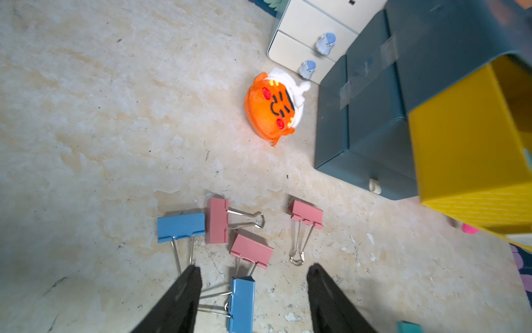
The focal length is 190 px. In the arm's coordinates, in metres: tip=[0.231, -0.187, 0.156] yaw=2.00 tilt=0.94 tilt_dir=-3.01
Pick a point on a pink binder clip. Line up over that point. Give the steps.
Pink binder clip: at (219, 209)
Spot straight below the gripper: (212, 263)
Gap right in the picture ≈ 0.000 m
Gap up in the picture ≈ 0.057 m
Picture right, in the arm's axes = (cos(yaw), sin(yaw)) = (cos(2.00), sin(2.00)) = (-0.416, 0.909)
Picture up, in the arm's axes = (-sin(yaw), cos(yaw)) = (-0.909, -0.416)
Move = gap right × picture right + gap up × picture up = 0.000 × (-0.416, 0.909) + 0.057 × (-0.909, -0.416) = (-0.052, -0.024) m
Goal = tip + move = (0.231, -0.187) + (-0.052, -0.024) = (0.179, -0.211) m
Distance to move = √((-0.052)² + (-0.024)²) = 0.057 m
Lined up before moving (within 0.02 m)? 0.057 ≥ 0.02, so no
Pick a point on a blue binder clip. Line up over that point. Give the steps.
Blue binder clip: at (178, 227)
Spot straight below the gripper: (212, 263)
Gap right in the picture ≈ -0.044 m
Gap up in the picture ≈ 0.036 m
Picture right, in the arm's axes = (cos(yaw), sin(yaw)) = (cos(2.00), sin(2.00)) = (-0.416, 0.909)
Picture up, in the arm's axes = (-sin(yaw), cos(yaw)) = (-0.909, -0.416)
Move = gap right × picture right + gap up × picture up = -0.044 × (-0.416, 0.909) + 0.036 × (-0.909, -0.416) = (-0.014, -0.055) m
Goal = tip + move = (0.231, -0.187) + (-0.014, -0.055) = (0.217, -0.242) m
Distance to move = √((-0.014)² + (-0.055)²) = 0.057 m
Lined up before moving (within 0.02 m)? 0.057 ≥ 0.02, so no
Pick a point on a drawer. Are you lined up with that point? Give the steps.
Drawer: at (289, 52)
Spot straight below the gripper: (212, 263)
Gap right in the picture ≈ 0.111 m
Gap up in the picture ≈ 0.351 m
Picture right, in the arm's axes = (cos(yaw), sin(yaw)) = (cos(2.00), sin(2.00)) = (-0.416, 0.909)
Picture up, in the arm's axes = (-sin(yaw), cos(yaw)) = (-0.909, -0.416)
Move = gap right × picture right + gap up × picture up = 0.111 × (-0.416, 0.909) + 0.351 × (-0.909, -0.416) = (-0.365, -0.045) m
Goal = tip + move = (0.231, -0.187) + (-0.365, -0.045) = (-0.134, -0.232) m
Distance to move = √((-0.365)² + (-0.045)²) = 0.368 m
Lined up (within 0.02 m)? 0.368 ≥ 0.02, so no
